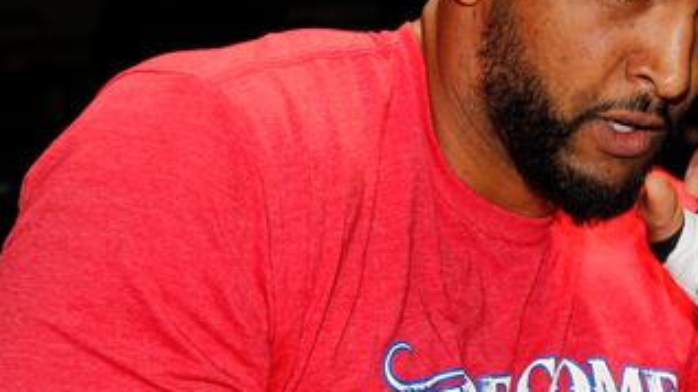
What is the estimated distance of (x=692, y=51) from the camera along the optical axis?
2.00 m

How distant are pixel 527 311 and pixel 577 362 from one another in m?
0.09

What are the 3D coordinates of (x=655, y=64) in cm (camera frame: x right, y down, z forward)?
(33, -14, 197)

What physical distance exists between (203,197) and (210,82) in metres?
0.17

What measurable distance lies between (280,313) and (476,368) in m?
0.30

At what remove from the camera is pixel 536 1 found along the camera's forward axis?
2.05 metres

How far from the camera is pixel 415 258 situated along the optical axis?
2049 millimetres

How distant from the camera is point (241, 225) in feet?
6.01

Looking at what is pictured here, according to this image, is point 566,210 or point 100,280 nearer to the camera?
point 100,280

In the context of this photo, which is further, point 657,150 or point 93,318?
point 657,150

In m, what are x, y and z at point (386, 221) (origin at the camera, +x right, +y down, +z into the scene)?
(0.04, 0.03, 2.02)

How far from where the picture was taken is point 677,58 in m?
1.97

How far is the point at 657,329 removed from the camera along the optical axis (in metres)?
2.30

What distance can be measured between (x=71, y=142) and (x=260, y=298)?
0.24m

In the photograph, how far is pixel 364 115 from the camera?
207cm

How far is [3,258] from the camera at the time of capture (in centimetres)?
179

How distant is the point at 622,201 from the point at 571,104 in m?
0.13

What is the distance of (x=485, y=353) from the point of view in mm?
2106

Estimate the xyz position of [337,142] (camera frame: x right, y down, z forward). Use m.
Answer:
(-0.01, -0.06, 1.99)

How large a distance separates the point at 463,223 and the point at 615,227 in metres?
0.34
